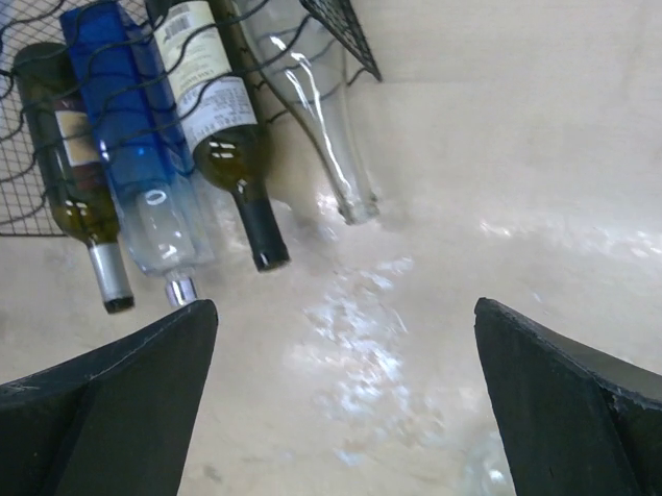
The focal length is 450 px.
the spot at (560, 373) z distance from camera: 3.5 inches
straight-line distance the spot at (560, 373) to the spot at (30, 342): 26.5 inches
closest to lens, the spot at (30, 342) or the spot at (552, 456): the spot at (552, 456)
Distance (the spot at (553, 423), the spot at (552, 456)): 0.3 inches
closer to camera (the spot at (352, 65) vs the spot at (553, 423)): the spot at (553, 423)
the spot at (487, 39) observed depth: 14.7 inches
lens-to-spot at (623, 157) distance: 13.1 inches
